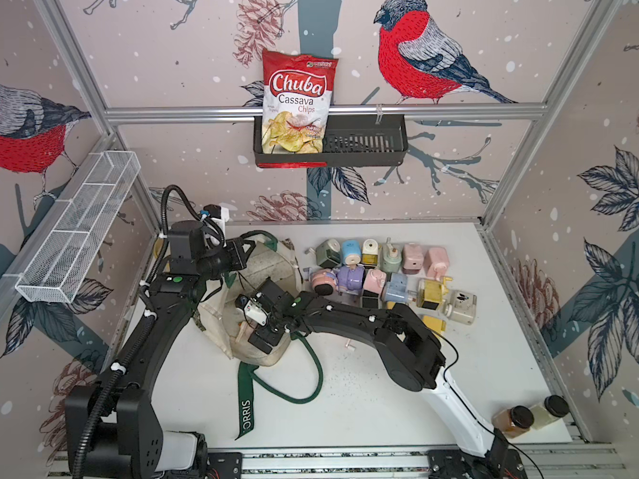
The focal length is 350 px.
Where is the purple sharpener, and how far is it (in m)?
(353, 278), 1.012 m
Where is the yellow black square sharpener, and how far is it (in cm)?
(429, 293), 99.2 cm
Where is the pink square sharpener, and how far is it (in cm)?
(437, 260), 103.2 cm
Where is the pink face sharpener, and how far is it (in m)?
(323, 280), 0.996 m
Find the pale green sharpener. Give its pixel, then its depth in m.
(391, 262), 1.046 m
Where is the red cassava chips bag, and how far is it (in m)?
(296, 111), 0.863 m
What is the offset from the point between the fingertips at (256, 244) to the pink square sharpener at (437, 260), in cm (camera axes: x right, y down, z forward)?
51.1, 4.4, 21.4
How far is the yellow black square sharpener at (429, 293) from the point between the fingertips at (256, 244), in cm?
52.1
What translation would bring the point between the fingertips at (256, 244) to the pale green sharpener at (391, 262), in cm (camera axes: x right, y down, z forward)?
37.7, 5.1, 22.8
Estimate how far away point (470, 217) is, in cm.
127.7
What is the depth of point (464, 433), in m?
0.623
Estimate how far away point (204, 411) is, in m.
0.833
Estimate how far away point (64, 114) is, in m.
0.828
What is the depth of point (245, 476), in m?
0.753
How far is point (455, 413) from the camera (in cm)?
61.0
